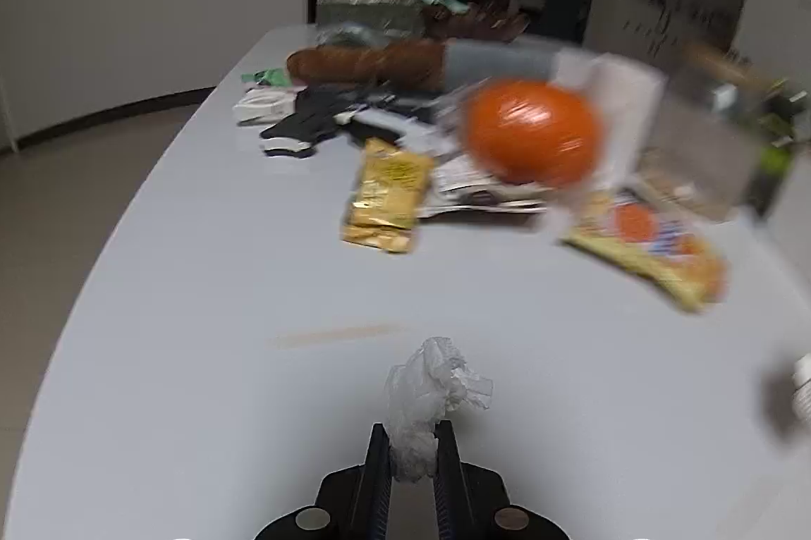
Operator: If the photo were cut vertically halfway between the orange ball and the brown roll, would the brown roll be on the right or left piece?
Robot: left
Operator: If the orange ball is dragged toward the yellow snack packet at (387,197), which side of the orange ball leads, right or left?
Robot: left
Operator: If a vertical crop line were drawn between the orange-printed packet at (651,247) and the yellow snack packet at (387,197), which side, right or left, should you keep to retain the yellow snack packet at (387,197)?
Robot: left
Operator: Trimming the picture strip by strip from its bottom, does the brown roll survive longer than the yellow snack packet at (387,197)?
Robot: yes
